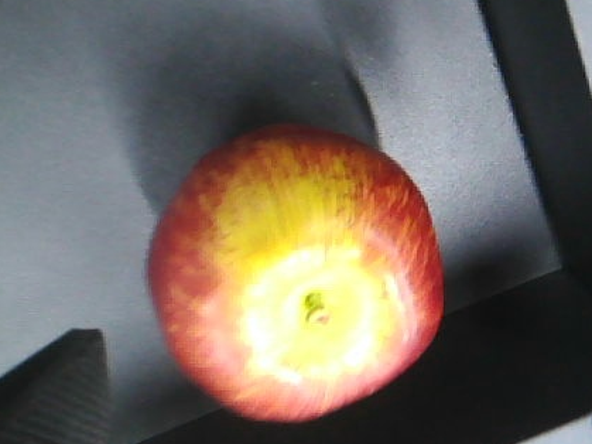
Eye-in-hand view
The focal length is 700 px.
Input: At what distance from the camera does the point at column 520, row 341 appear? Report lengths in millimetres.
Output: The camera is 221 millimetres from the point at column 520, row 341.
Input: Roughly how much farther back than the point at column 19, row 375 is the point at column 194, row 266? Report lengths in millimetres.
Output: Approximately 57 millimetres.
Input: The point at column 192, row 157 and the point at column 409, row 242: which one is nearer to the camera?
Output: The point at column 409, row 242, I think.
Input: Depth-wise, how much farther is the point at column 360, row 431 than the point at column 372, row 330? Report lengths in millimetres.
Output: Around 51 millimetres deeper.
